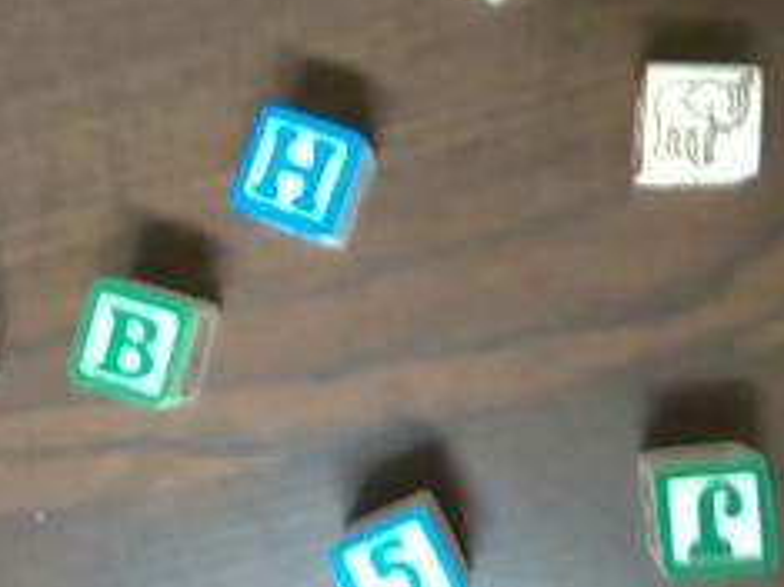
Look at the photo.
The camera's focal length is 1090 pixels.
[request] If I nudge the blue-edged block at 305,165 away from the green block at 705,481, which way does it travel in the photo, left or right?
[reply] left
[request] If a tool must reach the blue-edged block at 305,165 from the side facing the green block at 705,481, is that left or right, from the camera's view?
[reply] right
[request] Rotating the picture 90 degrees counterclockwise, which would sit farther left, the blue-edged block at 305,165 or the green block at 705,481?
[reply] the blue-edged block
